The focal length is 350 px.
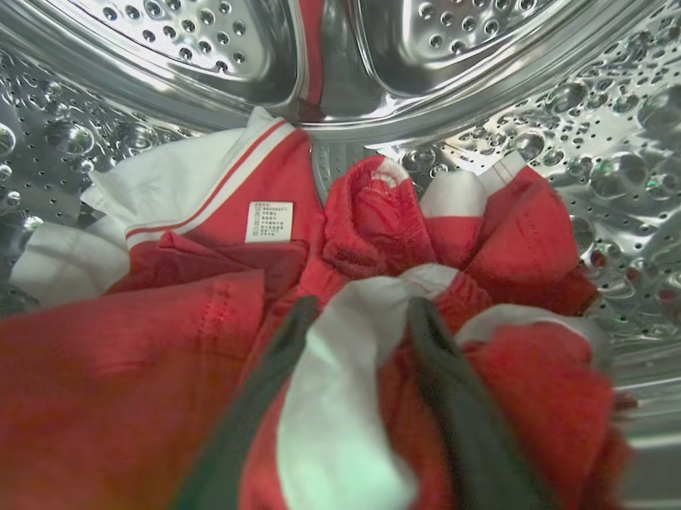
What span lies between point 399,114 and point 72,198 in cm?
21.9

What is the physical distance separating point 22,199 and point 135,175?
0.057 metres

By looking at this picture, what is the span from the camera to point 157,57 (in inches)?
9.81

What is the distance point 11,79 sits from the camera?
214mm

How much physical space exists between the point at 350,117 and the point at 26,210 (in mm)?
211

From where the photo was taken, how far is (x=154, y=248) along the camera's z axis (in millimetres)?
174

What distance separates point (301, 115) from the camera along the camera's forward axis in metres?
0.277

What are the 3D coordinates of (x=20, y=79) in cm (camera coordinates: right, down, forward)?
(-19.6, -10.8, 21.6)

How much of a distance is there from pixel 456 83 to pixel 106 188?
230mm

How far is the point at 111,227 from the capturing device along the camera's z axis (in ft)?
0.623

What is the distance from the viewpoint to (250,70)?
0.832 ft

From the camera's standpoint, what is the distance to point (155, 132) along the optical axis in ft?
0.829

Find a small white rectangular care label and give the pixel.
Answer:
[270, 221]

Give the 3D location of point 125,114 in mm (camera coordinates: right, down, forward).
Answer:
(-150, -98, 249)

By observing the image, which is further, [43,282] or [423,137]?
[423,137]

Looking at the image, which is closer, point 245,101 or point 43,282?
point 43,282

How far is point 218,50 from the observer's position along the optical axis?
246 millimetres
